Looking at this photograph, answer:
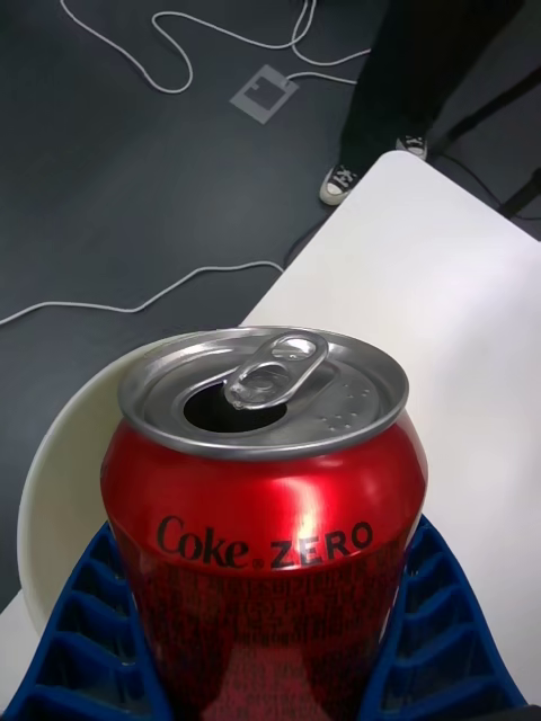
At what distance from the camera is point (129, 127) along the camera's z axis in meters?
1.53

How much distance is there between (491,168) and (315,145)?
71.8cm

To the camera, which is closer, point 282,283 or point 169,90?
point 282,283

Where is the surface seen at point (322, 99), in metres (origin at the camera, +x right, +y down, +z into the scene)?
(0.207, -1.012, 1.689)

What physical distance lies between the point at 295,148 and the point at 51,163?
839mm

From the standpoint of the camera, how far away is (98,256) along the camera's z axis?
1375mm

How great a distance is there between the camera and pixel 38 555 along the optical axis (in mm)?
230

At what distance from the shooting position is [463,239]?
61.2 cm

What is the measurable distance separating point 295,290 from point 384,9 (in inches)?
79.16

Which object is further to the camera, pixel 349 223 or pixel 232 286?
pixel 232 286

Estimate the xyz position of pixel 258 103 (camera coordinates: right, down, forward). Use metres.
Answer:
(-0.038, -0.968, 1.637)

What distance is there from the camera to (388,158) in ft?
2.08

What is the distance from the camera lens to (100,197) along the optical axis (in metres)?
1.44

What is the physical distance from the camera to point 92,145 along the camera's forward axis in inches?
58.60

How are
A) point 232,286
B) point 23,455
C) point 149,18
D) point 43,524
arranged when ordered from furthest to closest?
point 149,18 > point 232,286 > point 23,455 > point 43,524

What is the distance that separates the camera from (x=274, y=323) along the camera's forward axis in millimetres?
532

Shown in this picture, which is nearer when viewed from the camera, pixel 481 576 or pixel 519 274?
pixel 481 576

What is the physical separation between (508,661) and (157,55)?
198.7cm

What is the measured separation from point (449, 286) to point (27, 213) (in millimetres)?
1335

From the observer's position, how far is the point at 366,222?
23.46 inches

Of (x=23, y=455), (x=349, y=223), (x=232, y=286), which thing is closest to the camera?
(x=349, y=223)

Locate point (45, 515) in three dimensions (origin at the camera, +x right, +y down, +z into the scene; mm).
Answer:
(-123, 84, 242)

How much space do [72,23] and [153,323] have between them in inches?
48.52
